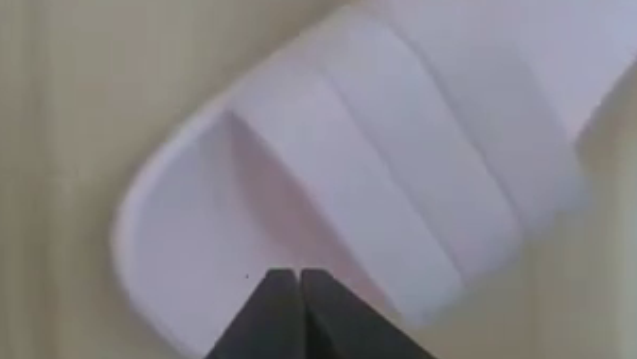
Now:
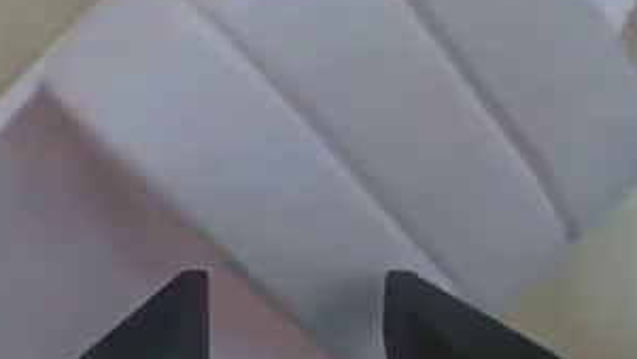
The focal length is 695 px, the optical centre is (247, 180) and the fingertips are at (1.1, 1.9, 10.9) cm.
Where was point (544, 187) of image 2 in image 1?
[510, 206]
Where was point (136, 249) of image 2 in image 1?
[273, 221]
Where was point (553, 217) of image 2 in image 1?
[515, 223]
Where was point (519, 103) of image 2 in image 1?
[503, 155]
